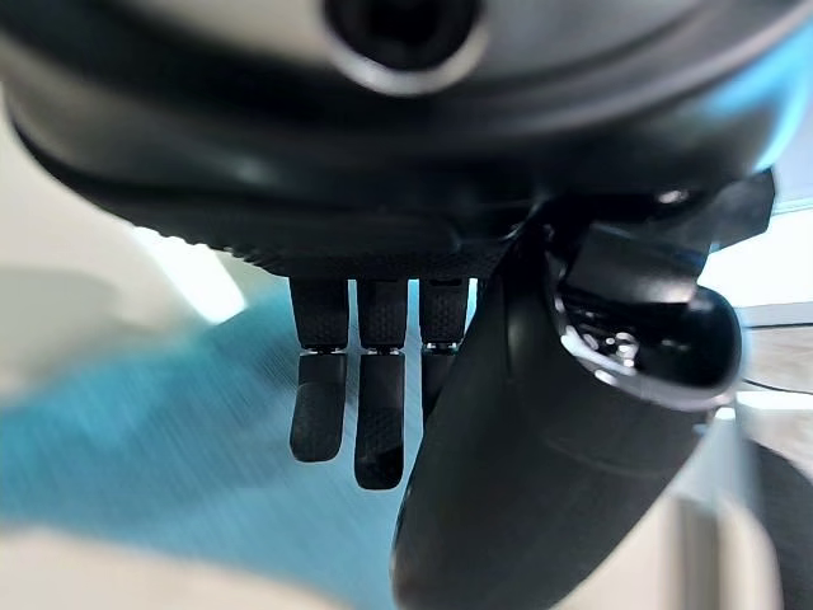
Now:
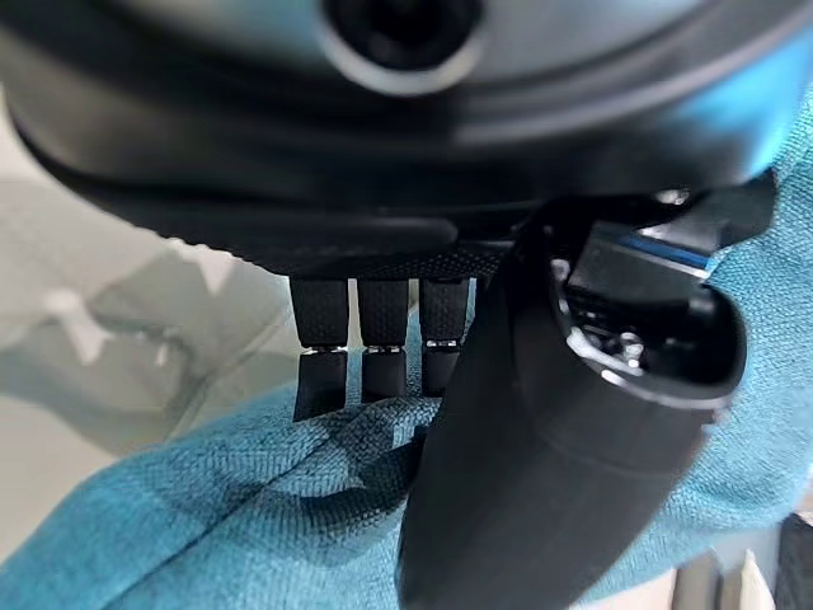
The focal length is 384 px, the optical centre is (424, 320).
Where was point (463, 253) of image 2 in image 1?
on the gripper
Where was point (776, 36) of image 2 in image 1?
on the gripper
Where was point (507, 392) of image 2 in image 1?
on the gripper
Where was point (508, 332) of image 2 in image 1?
on the gripper
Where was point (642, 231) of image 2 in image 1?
moved
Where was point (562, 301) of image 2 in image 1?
on the gripper
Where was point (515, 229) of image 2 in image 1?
on the gripper
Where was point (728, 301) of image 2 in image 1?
on the gripper
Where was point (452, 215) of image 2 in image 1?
on the gripper
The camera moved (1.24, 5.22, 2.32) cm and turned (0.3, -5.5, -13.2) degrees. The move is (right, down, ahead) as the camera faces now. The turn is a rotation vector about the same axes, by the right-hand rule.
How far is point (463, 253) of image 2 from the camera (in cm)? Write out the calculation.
In image 1: it moves with the camera, so can't triangulate
Depth: about 8.1 cm
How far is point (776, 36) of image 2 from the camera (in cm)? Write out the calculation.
In image 1: it moves with the camera, so can't triangulate
Depth: about 4.3 cm
